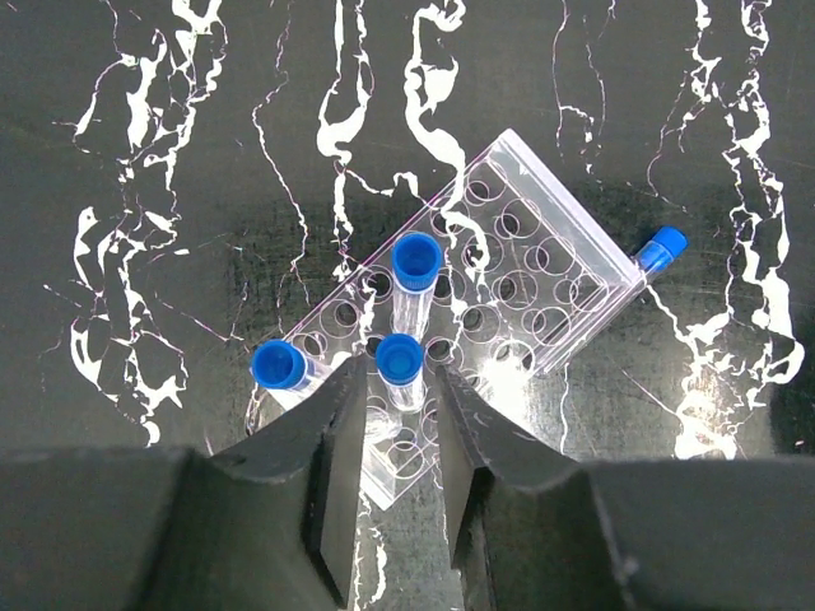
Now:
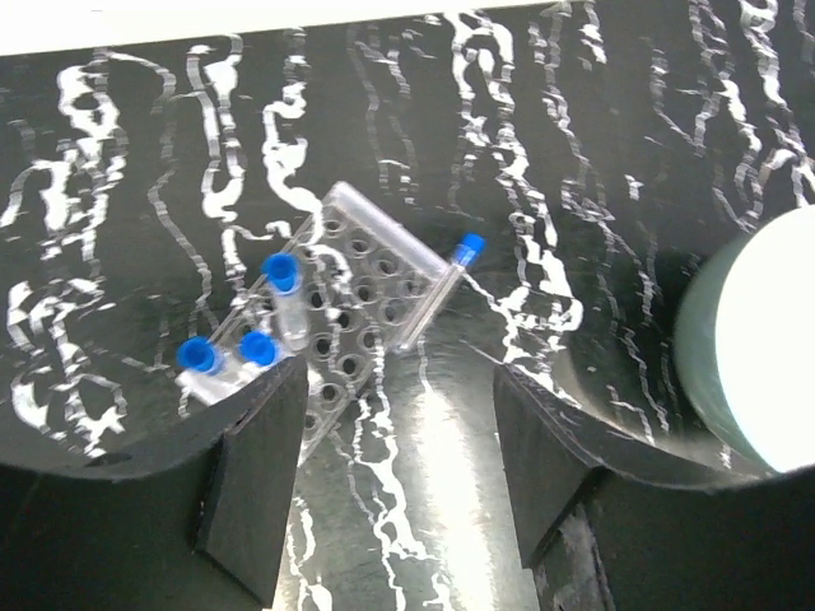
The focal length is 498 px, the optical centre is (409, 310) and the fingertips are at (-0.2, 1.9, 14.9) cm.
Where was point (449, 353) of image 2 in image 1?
[602, 386]
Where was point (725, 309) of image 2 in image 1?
out of view
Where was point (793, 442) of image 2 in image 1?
out of view
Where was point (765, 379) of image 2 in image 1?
out of view
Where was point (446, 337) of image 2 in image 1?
[603, 364]
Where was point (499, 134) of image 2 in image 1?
[743, 88]
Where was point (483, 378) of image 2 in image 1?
[641, 428]
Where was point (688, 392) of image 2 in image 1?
out of view
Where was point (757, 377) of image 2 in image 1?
out of view
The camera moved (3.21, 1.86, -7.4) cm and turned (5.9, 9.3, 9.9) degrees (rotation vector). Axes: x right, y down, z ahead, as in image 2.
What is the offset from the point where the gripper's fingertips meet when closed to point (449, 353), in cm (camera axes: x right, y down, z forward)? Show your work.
Match in image 1: (602, 386)
Lens distortion: small
Corrected for the turn = (602, 386) rotated by (-5.9, -9.3, -9.9) degrees = (531, 407)
Shift in x = 531 - 449 = 82 px
Pixels from centre = 531 - 409 = 122 px
Depth = (focal length × move right - pixels from centre × move ahead) / shift = (498 × 3.21 - 122 × (-7.4)) / 82 = (1598.58 - (-902.8)) / 82 = 2501.38 / 82 = 30.5 cm
Right of the camera = (x - centre x) × depth / focal length = (449 - 409) × 30.5 / 498 = 2.4 cm
Down from the camera = (y - centre y) × depth / focal length = (353 - 310) × 30.5 / 498 = 2.6 cm
From the fingertips = (right, down, depth) - fingertips = (2.4, 2.6, 30.5) - (-0.2, 1.9, 14.9) = (2.6, 0.7, 15.6) cm
Between the fingers? no
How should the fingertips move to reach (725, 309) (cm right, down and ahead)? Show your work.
Match in image 1: out of view, so can't triangulate
Estimated depth ≈ 25.1 cm
Right of the camera ≈ 16.1 cm
Down from the camera ≈ 0.0 cm
From the fingertips = (right, down, depth) - fingertips = (16.1, 0.0, 25.1) - (-0.2, 1.9, 14.9) = (16.3, -1.9, 10.2) cm
Between the fingers? no
